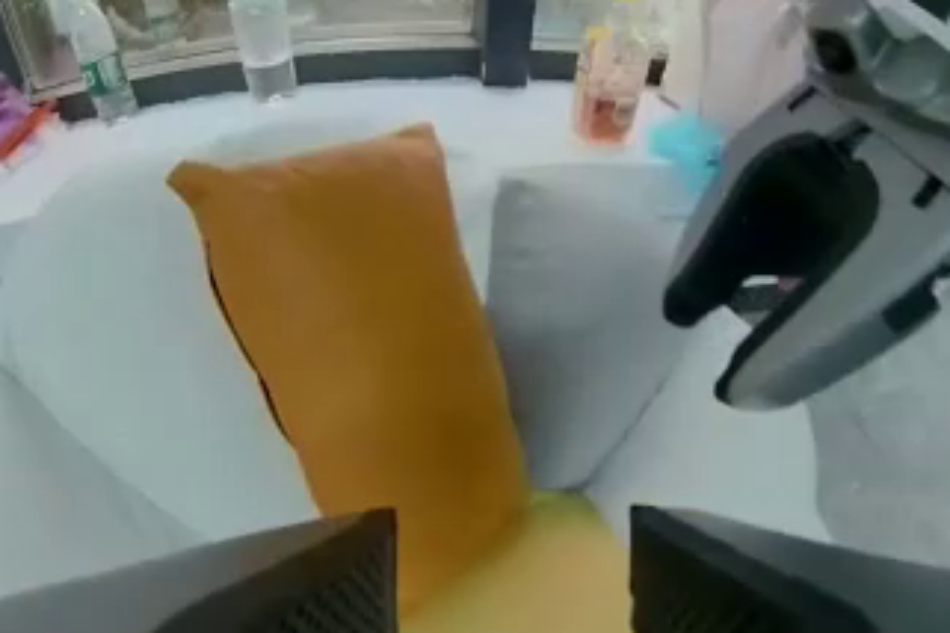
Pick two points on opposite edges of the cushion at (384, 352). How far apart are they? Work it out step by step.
True size: about 17.1 cm
Endpoints: (267, 399), (485, 313)
Size in pixels = sqrt((485 - 267)^2 + (399 - 313)^2) = 234 px
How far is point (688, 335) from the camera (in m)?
0.478
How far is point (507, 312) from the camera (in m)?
0.442
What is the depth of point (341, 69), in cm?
67.6
